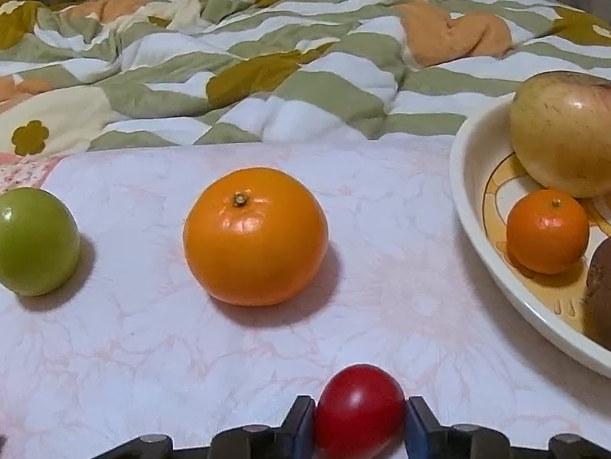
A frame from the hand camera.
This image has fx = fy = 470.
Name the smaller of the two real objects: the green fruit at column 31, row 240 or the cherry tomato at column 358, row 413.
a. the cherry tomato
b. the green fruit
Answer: a. the cherry tomato
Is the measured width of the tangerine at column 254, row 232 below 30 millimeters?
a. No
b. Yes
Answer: a. No
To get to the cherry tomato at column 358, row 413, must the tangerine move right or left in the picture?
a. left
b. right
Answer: b. right
